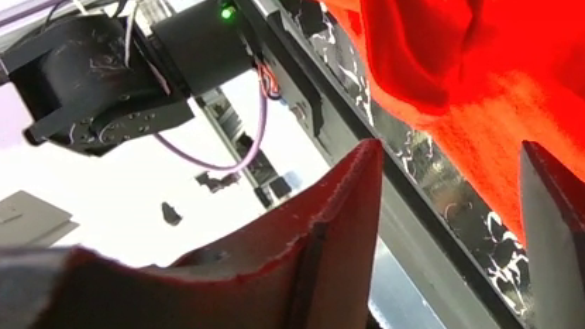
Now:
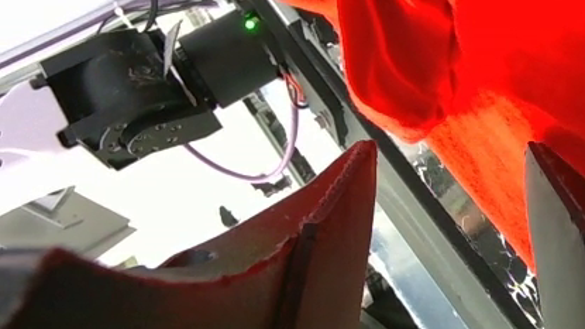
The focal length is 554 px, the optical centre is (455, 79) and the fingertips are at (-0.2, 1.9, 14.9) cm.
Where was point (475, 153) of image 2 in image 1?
[477, 140]
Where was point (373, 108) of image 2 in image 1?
[390, 94]
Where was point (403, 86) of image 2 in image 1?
[419, 75]
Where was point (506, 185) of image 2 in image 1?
[507, 171]
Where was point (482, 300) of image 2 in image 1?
[457, 286]
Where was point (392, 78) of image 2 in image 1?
[408, 67]
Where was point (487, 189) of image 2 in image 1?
[486, 175]
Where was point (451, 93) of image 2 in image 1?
[458, 83]
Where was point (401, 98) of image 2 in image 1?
[415, 86]
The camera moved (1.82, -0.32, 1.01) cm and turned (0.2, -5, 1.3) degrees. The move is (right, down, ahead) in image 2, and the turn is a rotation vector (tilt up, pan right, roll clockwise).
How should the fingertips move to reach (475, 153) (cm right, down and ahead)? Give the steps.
In image 1: (477, 140)
Lens distortion: small
Corrected for the turn = (477, 140) rotated by (-0.2, 5, -1.3) degrees = (527, 141)
Shift in x = 527 - 475 = 52 px
Pixels from centre = 527 - 455 = 72 px
Depth = (focal length · move right - pixels from centre · move ahead) / shift = (554 · 1.82 - 72 · 1.01) / 52 = (1008.28 - 72.72) / 52 = 935.56 / 52 = 18.0 cm
Right of the camera = (x - centre x) · depth / focal length = (475 - 455) · 18.0 / 554 = 0.6 cm
Down from the camera = (y - centre y) · depth / focal length = (153 - 79) · 18.0 / 554 = 2.4 cm
Offset = (right, down, depth) - fingertips = (0.6, 2.4, 18.0) - (-0.2, 1.9, 14.9) = (0.8, 0.5, 3.1) cm
Between the fingers? no
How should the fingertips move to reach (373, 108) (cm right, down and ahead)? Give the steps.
In image 1: (390, 94)
Lens distortion: small
Corrected for the turn = (390, 94) rotated by (-0.2, 5, -1.3) degrees = (439, 97)
Shift in x = 439 - 373 = 66 px
Pixels from centre = 439 - 455 = -16 px
Depth = (focal length · move right - pixels from centre · move ahead) / shift = (554 · 1.82 - (-16) · 1.01) / 66 = (1008.28 - (-16.16)) / 66 = 1024.44 / 66 = 15.5 cm
Right of the camera = (x - centre x) · depth / focal length = (373 - 455) · 15.5 / 554 = -2.3 cm
Down from the camera = (y - centre y) · depth / focal length = (108 - 79) · 15.5 / 554 = 0.8 cm
Offset = (right, down, depth) - fingertips = (-2.3, 0.8, 15.5) - (-0.2, 1.9, 14.9) = (-2.1, -1.1, 0.6) cm
Between the fingers? maybe
